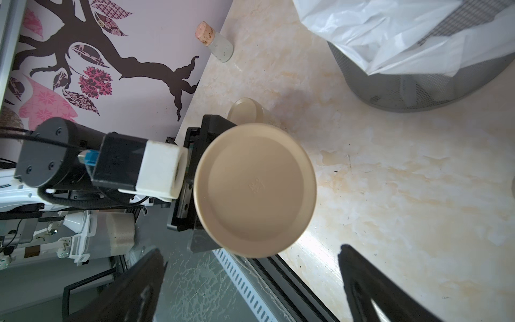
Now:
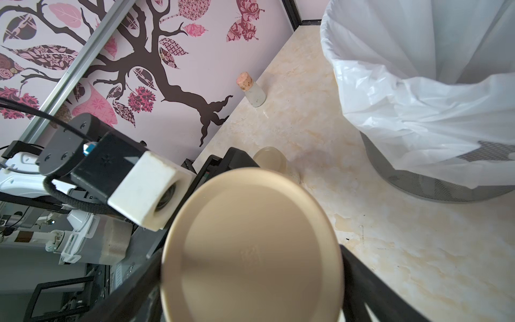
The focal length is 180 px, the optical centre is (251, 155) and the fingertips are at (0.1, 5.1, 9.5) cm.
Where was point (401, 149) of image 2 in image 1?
[372, 48]
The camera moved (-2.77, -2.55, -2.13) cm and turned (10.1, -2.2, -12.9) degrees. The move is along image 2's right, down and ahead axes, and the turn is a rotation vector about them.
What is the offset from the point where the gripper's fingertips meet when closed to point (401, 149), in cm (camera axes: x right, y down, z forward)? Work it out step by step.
In image 1: (372, 48)
Lens distortion: small, but non-square pixels can throw off triangulation
Depth ≈ 16.8 cm
Right of the camera ≈ 14.0 cm
Down from the camera ≈ -0.4 cm
Offset = (right, down, depth) - fingertips = (14.0, -0.4, 16.8) - (0.1, 5.1, 9.5) = (13.9, -5.5, 7.3) cm
Would closing now pinch that exact spot? no
